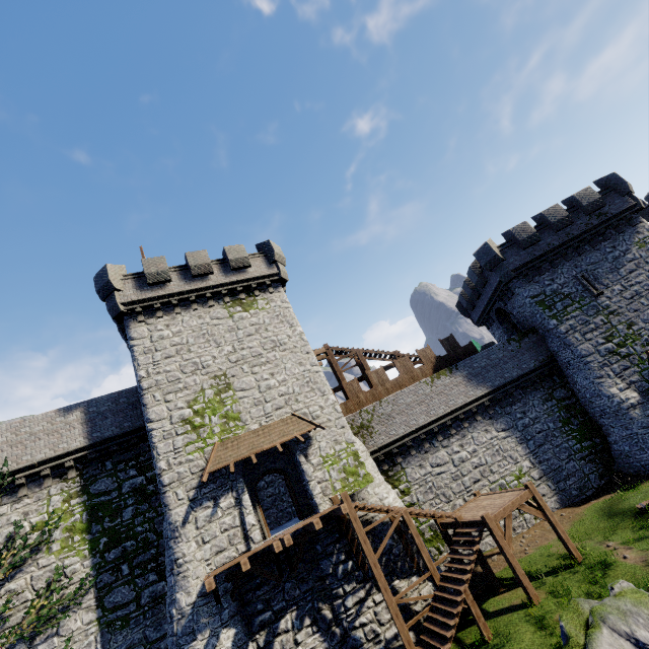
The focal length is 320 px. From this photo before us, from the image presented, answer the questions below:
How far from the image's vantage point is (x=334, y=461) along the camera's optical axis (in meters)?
17.3

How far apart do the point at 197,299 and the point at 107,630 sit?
1630 centimetres

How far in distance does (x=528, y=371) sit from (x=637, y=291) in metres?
8.53

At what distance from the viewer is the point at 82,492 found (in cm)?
1648

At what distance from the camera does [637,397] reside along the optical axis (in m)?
19.3

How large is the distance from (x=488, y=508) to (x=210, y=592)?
1267 centimetres

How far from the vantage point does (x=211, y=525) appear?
47.8 ft

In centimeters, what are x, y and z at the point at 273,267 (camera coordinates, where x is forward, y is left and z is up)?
(2280, 360, 403)

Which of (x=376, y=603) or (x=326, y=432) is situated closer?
(x=376, y=603)

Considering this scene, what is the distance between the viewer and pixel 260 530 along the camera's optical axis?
15.6 metres

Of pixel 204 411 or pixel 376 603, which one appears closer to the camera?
pixel 376 603

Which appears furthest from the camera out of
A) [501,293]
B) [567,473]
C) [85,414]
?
[501,293]

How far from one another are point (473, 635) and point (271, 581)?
8299 mm

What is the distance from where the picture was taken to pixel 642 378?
1967cm

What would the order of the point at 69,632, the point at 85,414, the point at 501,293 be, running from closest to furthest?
the point at 69,632, the point at 85,414, the point at 501,293

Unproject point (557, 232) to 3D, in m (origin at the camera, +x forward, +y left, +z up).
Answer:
(23.39, -16.78, 6.62)

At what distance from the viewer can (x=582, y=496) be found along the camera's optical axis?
19.4 m

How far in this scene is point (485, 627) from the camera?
11938mm

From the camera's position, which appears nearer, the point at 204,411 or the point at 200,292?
the point at 204,411

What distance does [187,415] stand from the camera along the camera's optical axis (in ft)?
55.1

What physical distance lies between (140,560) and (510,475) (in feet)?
68.4

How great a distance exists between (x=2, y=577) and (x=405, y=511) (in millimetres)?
17816

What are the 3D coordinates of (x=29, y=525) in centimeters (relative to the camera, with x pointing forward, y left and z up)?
(1538, 1396, -954)
